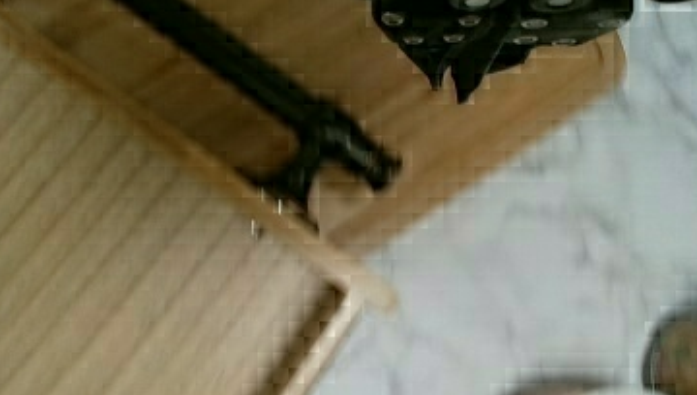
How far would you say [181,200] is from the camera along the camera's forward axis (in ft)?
1.19

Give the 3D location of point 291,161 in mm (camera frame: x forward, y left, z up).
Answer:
(307, 29, 18)

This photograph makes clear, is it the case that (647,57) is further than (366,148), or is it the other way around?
(647,57)

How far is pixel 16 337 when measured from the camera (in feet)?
1.11

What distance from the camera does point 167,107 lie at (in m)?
0.38

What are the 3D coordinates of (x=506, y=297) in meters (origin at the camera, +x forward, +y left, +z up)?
(0.409, -0.107, -0.068)

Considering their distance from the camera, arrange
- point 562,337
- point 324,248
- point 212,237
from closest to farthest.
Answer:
point 324,248, point 212,237, point 562,337

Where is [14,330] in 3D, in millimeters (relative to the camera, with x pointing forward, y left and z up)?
(340, 191, -76)

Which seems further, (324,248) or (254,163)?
(254,163)

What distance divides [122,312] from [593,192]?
32.0 cm

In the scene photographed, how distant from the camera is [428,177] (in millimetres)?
395

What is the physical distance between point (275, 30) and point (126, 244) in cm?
16.7

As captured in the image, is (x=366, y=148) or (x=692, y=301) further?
(x=692, y=301)

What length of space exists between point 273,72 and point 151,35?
0.373ft

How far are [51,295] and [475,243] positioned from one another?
26.8cm

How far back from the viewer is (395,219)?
15.29 inches

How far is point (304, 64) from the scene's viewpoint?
1.288ft

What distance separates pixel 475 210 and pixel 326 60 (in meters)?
0.14

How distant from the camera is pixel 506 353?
40.5 centimetres

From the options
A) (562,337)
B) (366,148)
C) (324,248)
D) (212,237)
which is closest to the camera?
(324,248)

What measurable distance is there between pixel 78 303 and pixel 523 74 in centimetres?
31.8

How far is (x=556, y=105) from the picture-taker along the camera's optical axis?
410 millimetres

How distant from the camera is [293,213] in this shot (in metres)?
0.28
